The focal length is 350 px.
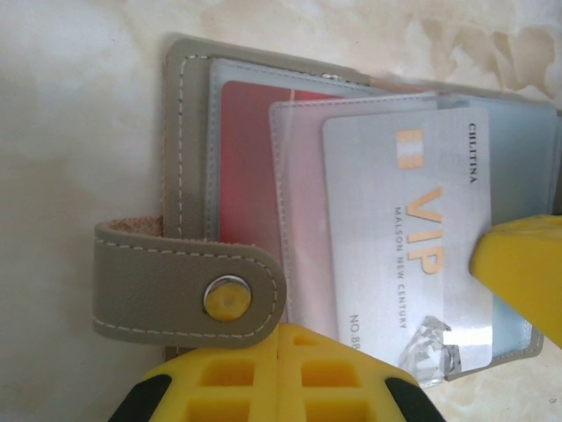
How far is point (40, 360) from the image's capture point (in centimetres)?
7.7

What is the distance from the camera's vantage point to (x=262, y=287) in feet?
0.226

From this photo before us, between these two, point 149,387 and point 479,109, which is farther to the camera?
point 479,109

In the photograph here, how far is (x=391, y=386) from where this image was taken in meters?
0.061

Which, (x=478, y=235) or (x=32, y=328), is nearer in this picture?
(x=32, y=328)

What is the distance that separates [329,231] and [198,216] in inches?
1.41

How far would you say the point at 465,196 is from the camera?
10.9 centimetres

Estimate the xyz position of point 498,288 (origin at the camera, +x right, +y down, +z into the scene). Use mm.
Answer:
(69, 23, 105)

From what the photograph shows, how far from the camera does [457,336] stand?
4.58 inches

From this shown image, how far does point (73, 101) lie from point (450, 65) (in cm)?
11.9

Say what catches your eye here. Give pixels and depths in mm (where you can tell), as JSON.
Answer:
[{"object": "clear sleeve", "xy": [303, 158]}, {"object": "open grey card holder", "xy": [189, 132], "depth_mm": 85}, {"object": "white card", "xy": [404, 221], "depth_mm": 103}, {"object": "red card", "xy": [250, 158], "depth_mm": 88}]

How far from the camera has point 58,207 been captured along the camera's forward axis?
76mm

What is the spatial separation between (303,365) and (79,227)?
0.191 ft

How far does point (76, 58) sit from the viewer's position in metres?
0.076

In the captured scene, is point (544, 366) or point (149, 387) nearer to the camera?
point (149, 387)

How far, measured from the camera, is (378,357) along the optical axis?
105 mm

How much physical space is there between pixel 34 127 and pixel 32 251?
27mm

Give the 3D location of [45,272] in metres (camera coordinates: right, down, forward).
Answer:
(-0.051, 0.013, 0.076)
